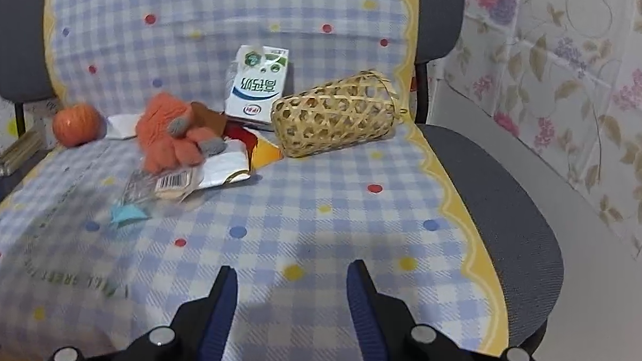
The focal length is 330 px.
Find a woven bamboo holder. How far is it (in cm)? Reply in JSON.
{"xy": [350, 110], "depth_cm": 34.5}
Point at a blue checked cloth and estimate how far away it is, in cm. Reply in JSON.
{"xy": [49, 276], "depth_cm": 22.3}
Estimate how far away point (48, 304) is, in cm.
20.4
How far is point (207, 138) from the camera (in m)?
0.333
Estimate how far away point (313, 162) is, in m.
0.366
